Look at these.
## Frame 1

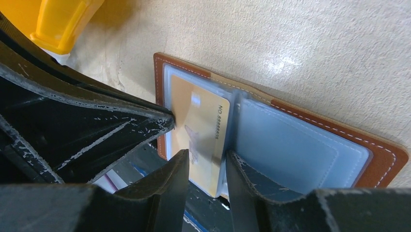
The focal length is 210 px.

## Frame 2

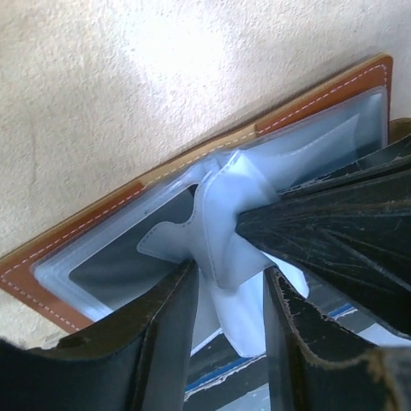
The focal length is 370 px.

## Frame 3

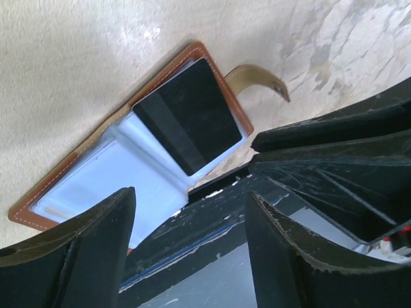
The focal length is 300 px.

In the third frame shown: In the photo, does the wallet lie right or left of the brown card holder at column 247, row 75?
Left.
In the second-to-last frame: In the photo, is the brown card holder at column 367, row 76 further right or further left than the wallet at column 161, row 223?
Right.
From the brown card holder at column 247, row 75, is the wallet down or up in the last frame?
Down.
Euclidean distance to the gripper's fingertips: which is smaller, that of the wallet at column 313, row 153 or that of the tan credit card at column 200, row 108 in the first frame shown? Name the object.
The tan credit card.
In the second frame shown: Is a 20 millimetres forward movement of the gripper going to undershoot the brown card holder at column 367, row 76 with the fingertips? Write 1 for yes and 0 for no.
1
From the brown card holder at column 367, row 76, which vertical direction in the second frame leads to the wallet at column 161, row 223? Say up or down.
Down.
